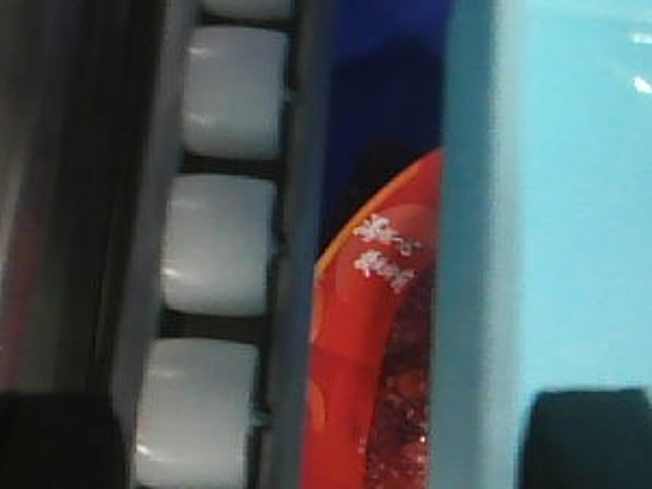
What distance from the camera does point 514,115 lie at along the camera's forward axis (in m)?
0.137

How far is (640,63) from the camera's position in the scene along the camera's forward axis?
0.251 metres

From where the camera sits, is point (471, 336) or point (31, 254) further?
point (31, 254)

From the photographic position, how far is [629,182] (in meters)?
0.244

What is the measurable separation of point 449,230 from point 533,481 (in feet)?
0.208

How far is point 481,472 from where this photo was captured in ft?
0.399

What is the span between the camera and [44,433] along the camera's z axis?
10.2 centimetres

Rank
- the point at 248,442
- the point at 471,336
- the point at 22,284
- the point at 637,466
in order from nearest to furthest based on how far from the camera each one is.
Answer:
the point at 637,466, the point at 471,336, the point at 248,442, the point at 22,284

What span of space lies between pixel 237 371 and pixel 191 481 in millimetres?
24

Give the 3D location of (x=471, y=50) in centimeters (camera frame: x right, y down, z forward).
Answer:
(2.3, -3.1, 17.0)

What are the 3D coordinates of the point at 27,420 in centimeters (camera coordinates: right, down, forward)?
(-2.9, 1.7, 10.3)

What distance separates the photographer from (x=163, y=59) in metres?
0.248

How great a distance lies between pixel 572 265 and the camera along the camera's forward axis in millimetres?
243

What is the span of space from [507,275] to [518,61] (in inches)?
1.11

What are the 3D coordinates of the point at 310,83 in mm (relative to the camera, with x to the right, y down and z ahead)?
(-4, -38, 250)

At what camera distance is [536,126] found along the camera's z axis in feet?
0.854

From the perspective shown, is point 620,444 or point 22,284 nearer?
point 620,444

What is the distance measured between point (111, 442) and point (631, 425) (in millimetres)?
51

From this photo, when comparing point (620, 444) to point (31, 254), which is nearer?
point (620, 444)

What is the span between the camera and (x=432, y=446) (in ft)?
0.551

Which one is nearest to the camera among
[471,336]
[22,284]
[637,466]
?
[637,466]

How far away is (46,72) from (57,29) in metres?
0.013

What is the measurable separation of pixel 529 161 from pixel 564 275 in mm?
30
